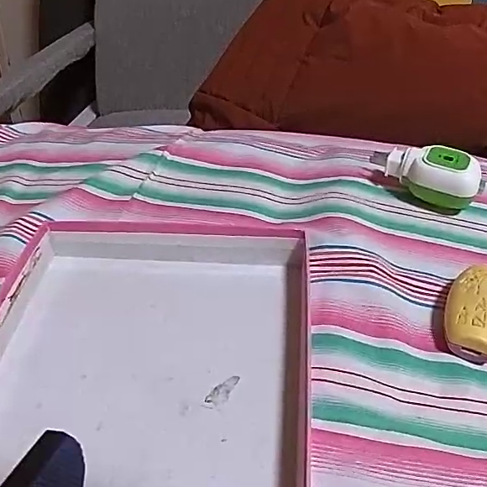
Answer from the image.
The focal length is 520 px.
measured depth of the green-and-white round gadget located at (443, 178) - 38.5 centimetres
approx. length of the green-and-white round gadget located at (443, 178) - 8.1 centimetres
